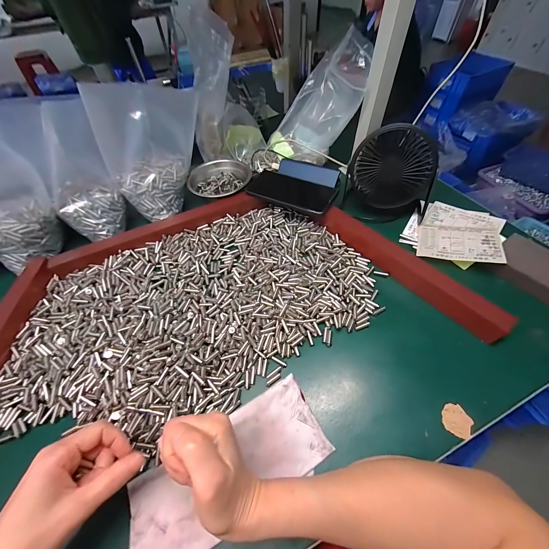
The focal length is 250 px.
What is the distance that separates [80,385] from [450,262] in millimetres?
540

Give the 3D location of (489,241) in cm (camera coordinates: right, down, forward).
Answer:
(32.7, -5.1, 37.9)

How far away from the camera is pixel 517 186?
3.948ft

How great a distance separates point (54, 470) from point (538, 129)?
251.3cm

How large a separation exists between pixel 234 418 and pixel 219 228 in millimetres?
313

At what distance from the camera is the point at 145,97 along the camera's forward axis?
0.383m

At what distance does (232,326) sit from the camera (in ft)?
1.095

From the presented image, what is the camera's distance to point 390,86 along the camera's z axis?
1.319 ft

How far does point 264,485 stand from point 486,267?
0.405 metres

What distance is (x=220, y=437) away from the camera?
19.0 centimetres

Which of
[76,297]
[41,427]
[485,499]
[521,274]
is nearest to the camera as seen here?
[485,499]

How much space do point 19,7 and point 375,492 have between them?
84.7 cm

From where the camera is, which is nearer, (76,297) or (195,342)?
(195,342)

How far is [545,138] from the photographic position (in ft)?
5.075

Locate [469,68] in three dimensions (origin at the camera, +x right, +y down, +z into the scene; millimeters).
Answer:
(1150, -1215, 1471)

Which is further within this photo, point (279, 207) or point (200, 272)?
point (279, 207)

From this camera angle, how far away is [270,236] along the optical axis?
0.444m

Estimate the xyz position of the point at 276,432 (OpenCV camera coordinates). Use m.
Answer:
(0.003, 0.169, 0.265)

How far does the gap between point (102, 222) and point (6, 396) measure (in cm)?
27.9

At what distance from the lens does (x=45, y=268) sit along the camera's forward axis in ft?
1.310

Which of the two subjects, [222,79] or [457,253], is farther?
[222,79]

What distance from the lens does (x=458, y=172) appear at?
5.387ft

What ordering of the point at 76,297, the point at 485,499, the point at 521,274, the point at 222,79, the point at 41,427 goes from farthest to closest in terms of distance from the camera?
the point at 222,79, the point at 76,297, the point at 521,274, the point at 41,427, the point at 485,499
